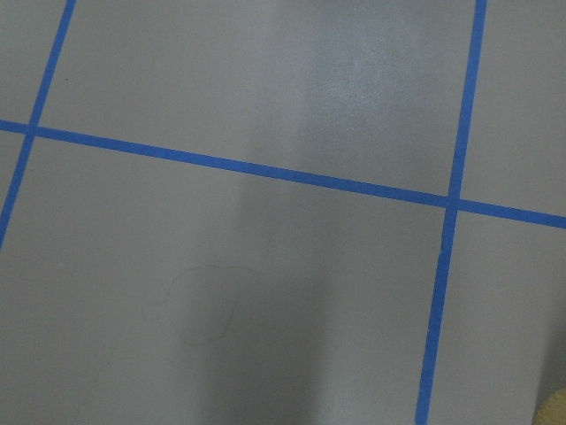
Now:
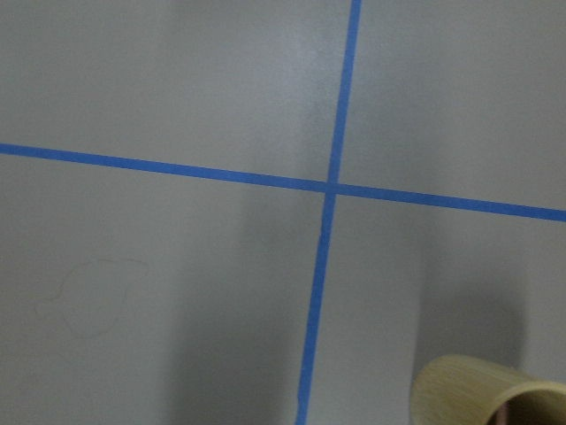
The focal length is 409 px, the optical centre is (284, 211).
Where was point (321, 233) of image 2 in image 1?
[441, 251]
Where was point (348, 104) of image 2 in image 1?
[471, 112]
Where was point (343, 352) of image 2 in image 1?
[463, 377]
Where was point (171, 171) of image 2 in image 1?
[280, 177]
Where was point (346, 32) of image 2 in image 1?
[470, 33]
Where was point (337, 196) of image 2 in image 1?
[458, 212]
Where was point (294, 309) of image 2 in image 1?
[411, 329]
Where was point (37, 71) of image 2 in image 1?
[138, 64]
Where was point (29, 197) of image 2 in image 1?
[133, 198]
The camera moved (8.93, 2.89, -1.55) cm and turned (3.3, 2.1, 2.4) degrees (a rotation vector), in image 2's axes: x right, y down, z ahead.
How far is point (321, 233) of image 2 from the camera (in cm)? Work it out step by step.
Match in image 1: (441, 251)
Lens distortion: small
Corrected for the turn = (441, 251) rotated by (-3.3, -2.1, -2.4) degrees = (427, 268)
Shift in x = 427 - 321 = 106 px
Pixels from centre = 427 - 284 = 143 px
Depth = (focal length × move right - pixels from centre × move ahead) / shift = (409 × 8.93 - 143 × (-1.55)) / 106 = (3652.37 - (-221.65)) / 106 = 3874.02 / 106 = 36.5 cm
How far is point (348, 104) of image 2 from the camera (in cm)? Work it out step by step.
Match in image 1: (471, 112)
Lens distortion: small
Corrected for the turn = (471, 112) rotated by (-3.3, -2.1, -2.4) degrees = (447, 131)
Shift in x = 447 - 348 = 99 px
Pixels from centre = 447 - 284 = 163 px
Depth = (focal length × move right - pixels from centre × move ahead) / shift = (409 × 8.93 - 163 × (-1.55)) / 99 = (3652.37 - (-252.65)) / 99 = 3905.02 / 99 = 39.4 cm
